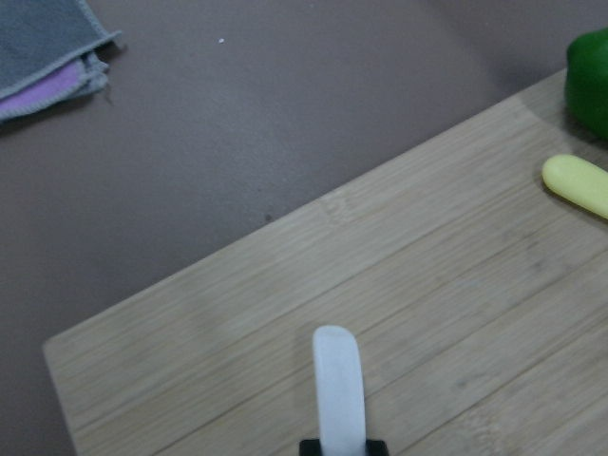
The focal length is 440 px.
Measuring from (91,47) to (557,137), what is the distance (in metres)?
0.26

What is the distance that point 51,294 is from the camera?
0.21 meters

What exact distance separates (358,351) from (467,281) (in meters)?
0.06

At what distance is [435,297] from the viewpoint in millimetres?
189

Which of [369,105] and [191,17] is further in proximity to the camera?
[191,17]

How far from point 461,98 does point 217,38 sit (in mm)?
150

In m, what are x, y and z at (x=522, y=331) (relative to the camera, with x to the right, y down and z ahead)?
(0.091, 0.043, 0.182)

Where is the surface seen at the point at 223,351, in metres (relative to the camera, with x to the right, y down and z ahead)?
(-0.034, 0.052, 0.183)

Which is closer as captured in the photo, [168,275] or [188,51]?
[168,275]

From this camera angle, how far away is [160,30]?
0.898 ft

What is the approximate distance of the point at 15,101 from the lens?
0.809ft

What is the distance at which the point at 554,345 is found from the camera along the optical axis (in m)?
0.18

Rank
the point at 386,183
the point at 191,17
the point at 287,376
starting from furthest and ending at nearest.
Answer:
1. the point at 191,17
2. the point at 386,183
3. the point at 287,376

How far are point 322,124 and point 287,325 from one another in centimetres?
11.5

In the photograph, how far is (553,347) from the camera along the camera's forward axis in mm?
180

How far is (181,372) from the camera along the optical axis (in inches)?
7.10

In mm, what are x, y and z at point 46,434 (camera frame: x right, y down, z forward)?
(-110, 88, 185)

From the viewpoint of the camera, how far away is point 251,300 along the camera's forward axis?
191mm

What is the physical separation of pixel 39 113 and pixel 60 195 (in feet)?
0.19

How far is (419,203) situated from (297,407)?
10.5 centimetres

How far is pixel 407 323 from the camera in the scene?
185 millimetres

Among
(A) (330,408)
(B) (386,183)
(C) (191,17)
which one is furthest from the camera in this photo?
(C) (191,17)

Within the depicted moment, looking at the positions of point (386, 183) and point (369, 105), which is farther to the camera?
point (369, 105)
